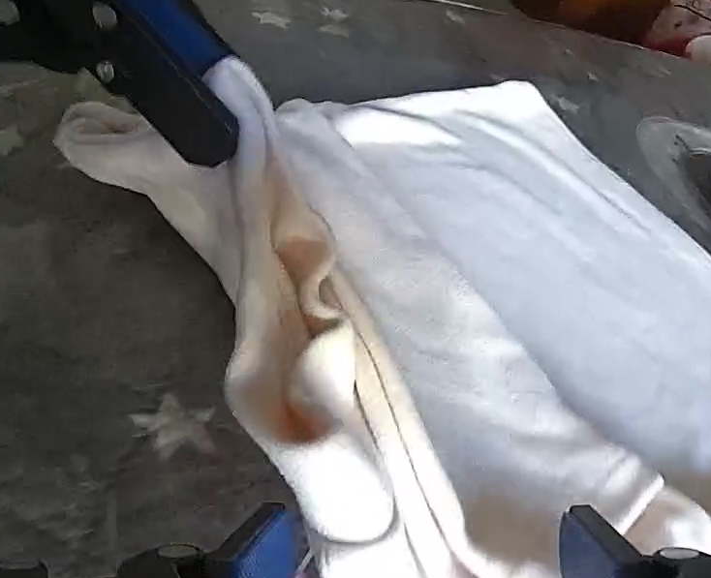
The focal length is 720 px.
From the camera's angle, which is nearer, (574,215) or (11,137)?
(11,137)

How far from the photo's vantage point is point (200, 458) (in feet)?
0.630

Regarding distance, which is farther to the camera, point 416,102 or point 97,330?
point 416,102

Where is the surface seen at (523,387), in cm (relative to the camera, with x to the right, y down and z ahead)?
(5.4, 3.2, 22.8)

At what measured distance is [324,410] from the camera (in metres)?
0.161

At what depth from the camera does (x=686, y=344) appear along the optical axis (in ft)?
1.022

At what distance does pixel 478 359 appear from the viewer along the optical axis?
234 mm

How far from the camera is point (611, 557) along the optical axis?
0.318ft

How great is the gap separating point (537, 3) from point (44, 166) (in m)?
3.610

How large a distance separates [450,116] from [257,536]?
32.7cm

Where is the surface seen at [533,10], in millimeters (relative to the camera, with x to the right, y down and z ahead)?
(885, -1456, 3448)

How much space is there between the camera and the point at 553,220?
1.148ft

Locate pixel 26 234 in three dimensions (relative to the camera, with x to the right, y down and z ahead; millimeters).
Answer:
(-115, -20, 233)

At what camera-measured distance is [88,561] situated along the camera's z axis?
0.158 m

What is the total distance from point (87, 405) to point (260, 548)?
10.6 cm

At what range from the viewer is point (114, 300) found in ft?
0.737

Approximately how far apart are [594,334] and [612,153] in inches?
9.15

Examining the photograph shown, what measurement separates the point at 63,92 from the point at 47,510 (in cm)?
21.1

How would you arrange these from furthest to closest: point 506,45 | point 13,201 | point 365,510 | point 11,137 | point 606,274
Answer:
point 506,45
point 606,274
point 11,137
point 13,201
point 365,510

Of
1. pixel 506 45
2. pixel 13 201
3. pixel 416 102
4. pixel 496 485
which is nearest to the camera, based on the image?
pixel 496 485

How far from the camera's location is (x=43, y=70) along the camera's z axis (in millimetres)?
316

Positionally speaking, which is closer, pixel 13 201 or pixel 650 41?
pixel 13 201

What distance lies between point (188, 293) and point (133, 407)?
0.052 m
